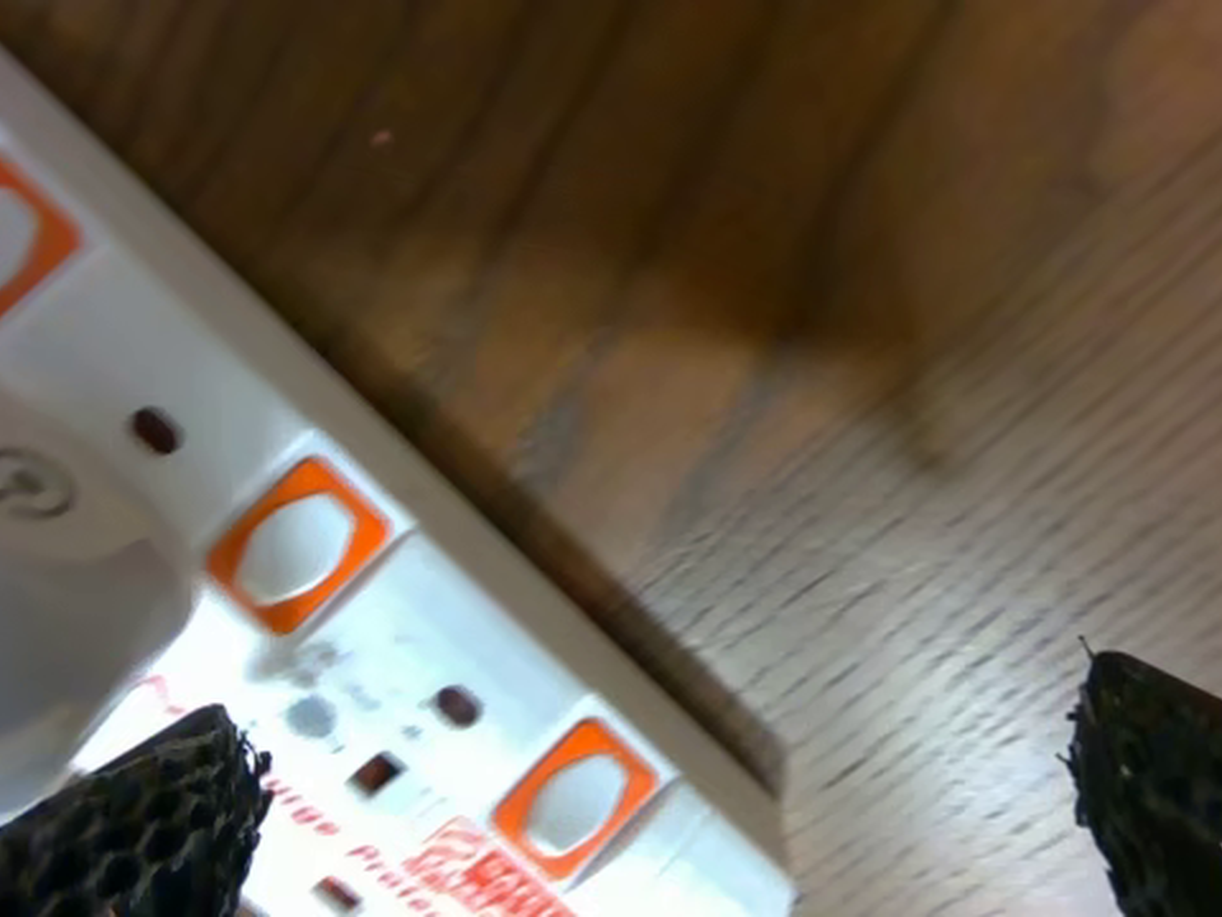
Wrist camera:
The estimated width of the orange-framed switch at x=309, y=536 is 2.1 centimeters.
